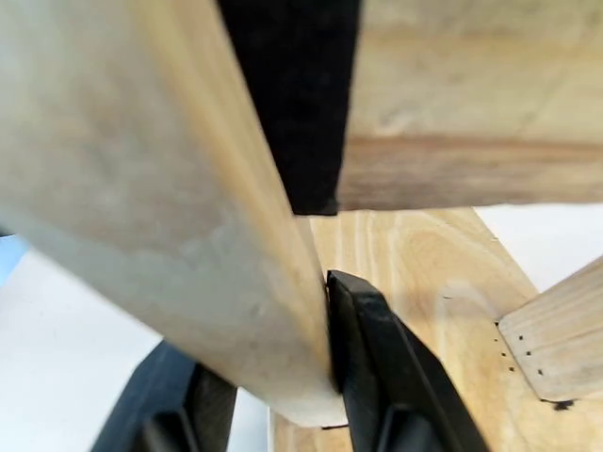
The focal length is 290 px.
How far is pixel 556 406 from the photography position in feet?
0.423

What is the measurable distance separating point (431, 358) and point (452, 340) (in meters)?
0.097

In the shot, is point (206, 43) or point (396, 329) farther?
point (396, 329)

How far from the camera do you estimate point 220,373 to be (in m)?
0.064

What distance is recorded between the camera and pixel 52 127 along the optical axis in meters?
0.031

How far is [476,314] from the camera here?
0.153 metres

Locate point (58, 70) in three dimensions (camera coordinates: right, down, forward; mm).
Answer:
(-24, -18, 28)

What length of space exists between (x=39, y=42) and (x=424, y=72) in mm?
50

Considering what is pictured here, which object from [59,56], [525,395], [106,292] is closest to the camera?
[59,56]

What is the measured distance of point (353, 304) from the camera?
6.9 centimetres

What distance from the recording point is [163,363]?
0.061 meters

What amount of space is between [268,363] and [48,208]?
0.154 feet

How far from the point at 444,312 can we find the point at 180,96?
0.525ft

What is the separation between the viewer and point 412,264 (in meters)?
0.173

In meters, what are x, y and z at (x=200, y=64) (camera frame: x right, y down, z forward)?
(-0.011, -0.021, 0.033)

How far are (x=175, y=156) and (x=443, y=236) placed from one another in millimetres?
191

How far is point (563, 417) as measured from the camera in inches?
4.95

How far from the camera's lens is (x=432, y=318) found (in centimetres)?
14.9

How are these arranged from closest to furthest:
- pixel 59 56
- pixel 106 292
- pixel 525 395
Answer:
pixel 59 56, pixel 106 292, pixel 525 395

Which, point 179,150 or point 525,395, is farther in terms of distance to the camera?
point 525,395

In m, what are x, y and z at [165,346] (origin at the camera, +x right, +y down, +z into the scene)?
(-0.029, 0.022, 0.064)

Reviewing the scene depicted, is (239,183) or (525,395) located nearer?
(239,183)

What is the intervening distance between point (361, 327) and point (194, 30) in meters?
0.058
